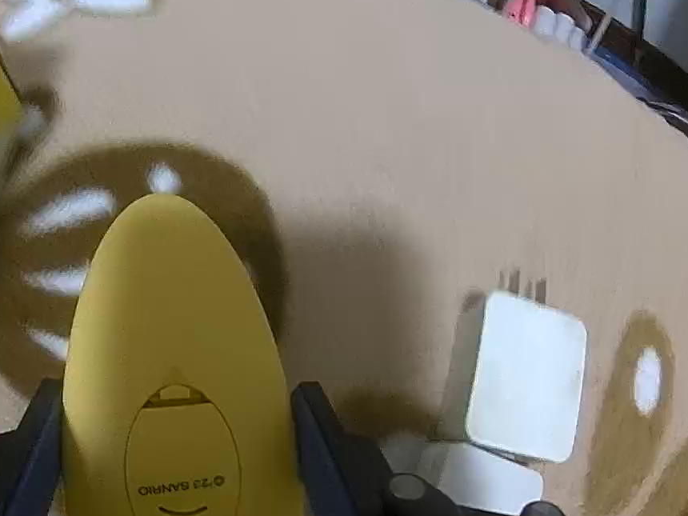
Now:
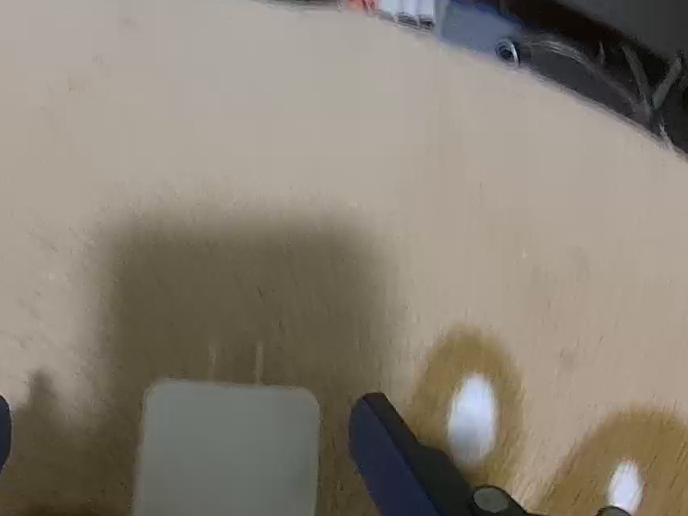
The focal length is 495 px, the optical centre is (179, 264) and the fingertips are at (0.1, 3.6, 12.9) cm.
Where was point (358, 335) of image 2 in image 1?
[586, 294]
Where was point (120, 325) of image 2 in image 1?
[438, 247]
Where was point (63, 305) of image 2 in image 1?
[395, 218]
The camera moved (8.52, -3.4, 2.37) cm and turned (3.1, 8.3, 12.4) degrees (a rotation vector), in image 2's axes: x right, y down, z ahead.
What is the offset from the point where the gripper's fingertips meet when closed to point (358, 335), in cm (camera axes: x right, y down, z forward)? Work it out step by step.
Same point in image 1: (586, 294)
Lens distortion: too large to triangulate
Depth: about 14.4 cm
Right of the camera: about 5.5 cm
Down from the camera: about 2.2 cm
From the fingertips = (right, down, depth) - fingertips = (5.5, 2.2, 14.4) - (0.1, 3.6, 12.9) = (5.4, -1.4, 1.5) cm
Between the fingers? no
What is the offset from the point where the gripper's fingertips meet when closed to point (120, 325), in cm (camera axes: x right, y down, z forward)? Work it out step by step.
Same point in image 1: (438, 247)
Lens distortion: too large to triangulate
Depth: about 15.0 cm
Right of the camera = (x - centre x) * depth / focal length = (120 - 179) * 15.0 / 495 = -1.8 cm
Down from the camera = (y - centre y) * depth / focal length = (325 - 264) * 15.0 / 495 = 1.8 cm
From the fingertips = (right, down, depth) - fingertips = (-1.8, 1.8, 15.0) - (0.1, 3.6, 12.9) = (-1.9, -1.8, 2.1) cm
Between the fingers? no
